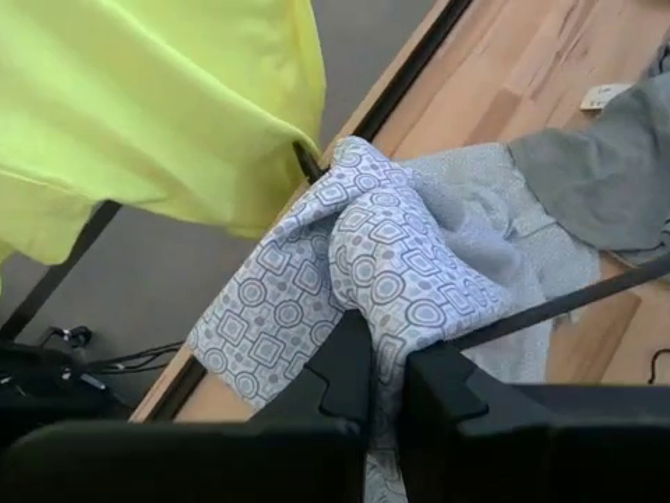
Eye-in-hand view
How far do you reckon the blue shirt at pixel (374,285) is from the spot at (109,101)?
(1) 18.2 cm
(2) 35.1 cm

2

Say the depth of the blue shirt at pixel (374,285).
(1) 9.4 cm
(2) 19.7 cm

1

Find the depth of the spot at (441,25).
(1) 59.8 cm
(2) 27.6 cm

1

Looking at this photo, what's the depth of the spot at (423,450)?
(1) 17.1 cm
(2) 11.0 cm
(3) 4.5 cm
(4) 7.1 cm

4

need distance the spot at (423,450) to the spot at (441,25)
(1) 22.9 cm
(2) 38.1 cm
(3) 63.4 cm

3

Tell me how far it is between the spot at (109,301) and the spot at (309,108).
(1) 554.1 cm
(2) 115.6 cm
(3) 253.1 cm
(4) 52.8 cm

2

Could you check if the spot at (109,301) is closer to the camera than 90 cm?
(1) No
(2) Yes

1

